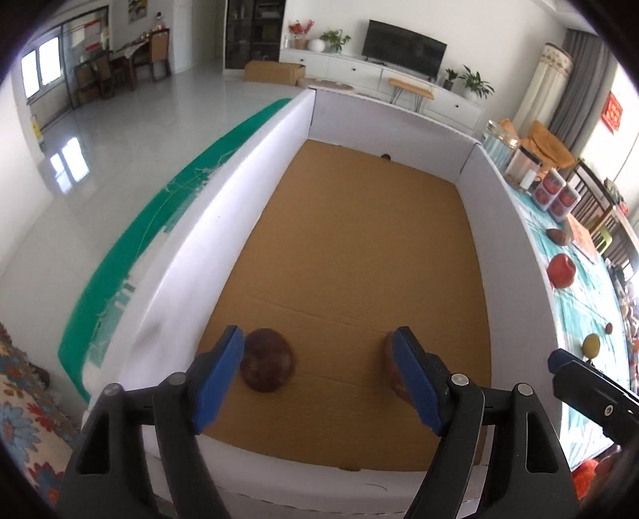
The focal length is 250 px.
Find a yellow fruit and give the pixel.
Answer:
[591, 345]

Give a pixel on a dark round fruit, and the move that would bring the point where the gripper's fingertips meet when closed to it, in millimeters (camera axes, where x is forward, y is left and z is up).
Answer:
(266, 365), offset (34, 35, -38)

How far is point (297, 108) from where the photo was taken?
272mm

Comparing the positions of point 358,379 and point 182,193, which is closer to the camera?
point 358,379

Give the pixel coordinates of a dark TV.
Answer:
(403,48)

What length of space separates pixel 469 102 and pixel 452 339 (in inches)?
114.20

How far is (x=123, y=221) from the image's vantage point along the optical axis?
1.009 meters

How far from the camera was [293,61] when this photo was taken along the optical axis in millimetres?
2101

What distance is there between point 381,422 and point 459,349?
11.4cm

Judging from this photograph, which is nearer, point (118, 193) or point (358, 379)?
point (358, 379)

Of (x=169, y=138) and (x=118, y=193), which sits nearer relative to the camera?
(x=118, y=193)

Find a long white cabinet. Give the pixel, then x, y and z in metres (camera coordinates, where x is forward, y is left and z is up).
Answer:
(383,78), at (2.018, -0.724, 1.990)

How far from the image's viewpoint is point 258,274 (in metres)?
0.232

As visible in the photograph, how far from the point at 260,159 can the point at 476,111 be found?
116.20 inches

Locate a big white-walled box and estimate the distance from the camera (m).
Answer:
(248,208), 0.226 m

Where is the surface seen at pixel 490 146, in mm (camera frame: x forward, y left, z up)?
(432, -416, 281)

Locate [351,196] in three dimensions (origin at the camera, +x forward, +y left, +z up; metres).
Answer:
(0.318, -0.046, 0.090)

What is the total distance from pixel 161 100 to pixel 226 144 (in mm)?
2751

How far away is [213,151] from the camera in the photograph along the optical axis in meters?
0.354

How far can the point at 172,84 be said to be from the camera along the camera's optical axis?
2241mm

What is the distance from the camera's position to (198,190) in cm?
29.4

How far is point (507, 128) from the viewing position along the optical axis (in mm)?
1366

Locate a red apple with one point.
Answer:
(561,270)
